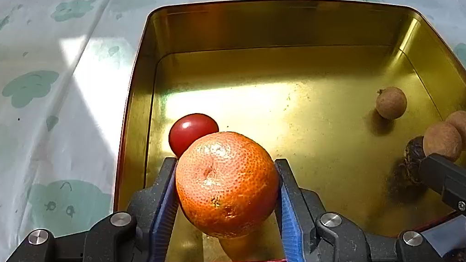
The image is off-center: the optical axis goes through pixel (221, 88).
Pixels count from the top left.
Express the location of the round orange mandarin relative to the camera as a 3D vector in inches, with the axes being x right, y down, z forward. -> 0.0, 1.2, 3.7
